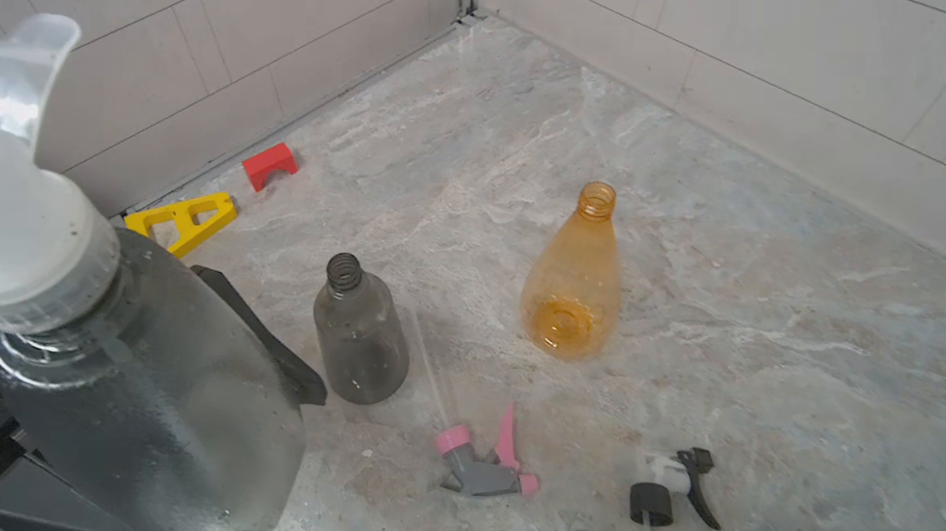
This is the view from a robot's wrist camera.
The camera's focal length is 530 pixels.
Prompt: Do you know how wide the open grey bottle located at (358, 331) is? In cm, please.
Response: 7.0 centimeters

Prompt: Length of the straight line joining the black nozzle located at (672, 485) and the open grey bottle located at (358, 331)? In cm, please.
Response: 28.7 centimeters

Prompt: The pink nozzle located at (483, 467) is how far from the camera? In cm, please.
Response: 45.8 centimeters

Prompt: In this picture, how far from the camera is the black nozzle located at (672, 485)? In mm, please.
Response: 443 millimeters

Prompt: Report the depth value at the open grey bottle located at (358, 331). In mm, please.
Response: 443 millimeters

